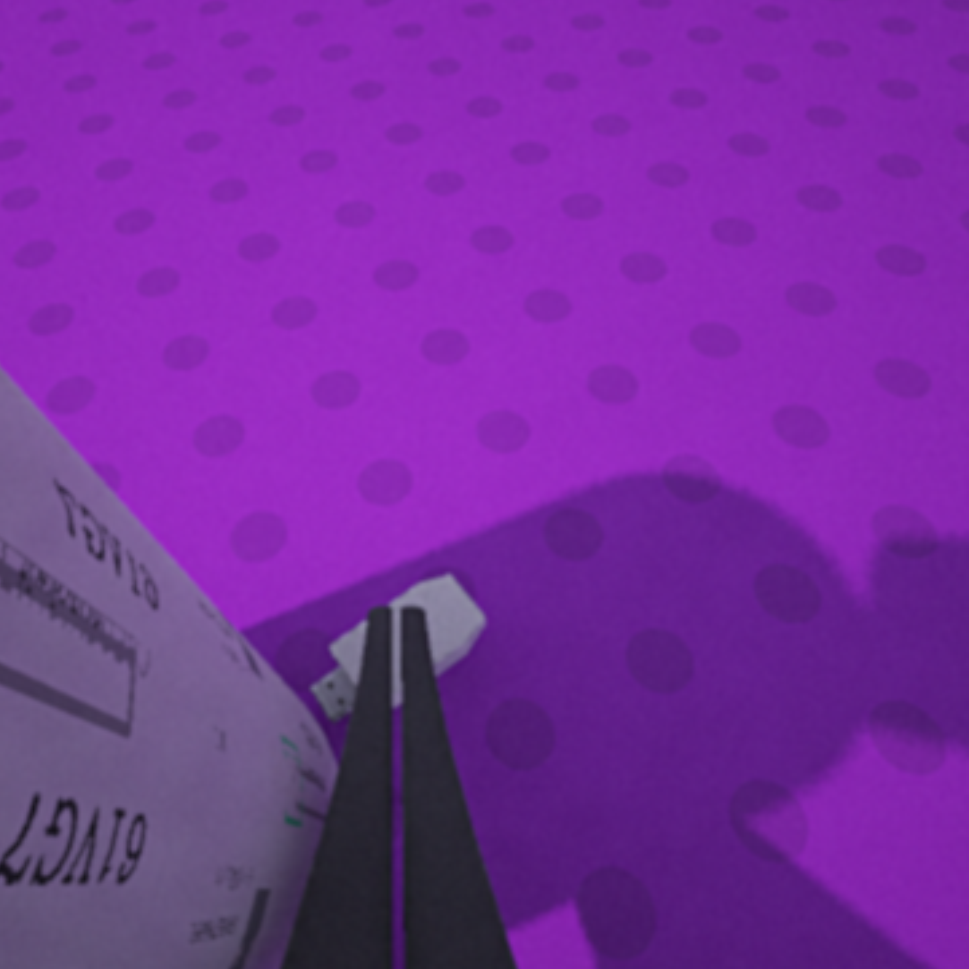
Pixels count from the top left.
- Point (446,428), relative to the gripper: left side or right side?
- Right
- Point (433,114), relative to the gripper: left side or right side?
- Right
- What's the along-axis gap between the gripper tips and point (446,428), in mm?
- 58 mm
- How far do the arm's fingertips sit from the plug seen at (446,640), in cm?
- 1.5 cm
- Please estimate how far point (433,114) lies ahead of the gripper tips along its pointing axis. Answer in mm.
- 177 mm
